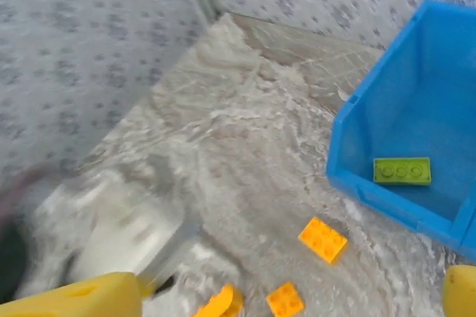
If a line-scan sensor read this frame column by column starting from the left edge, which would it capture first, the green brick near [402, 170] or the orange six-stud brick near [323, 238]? the orange six-stud brick
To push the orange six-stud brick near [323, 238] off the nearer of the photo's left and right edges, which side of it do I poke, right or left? left
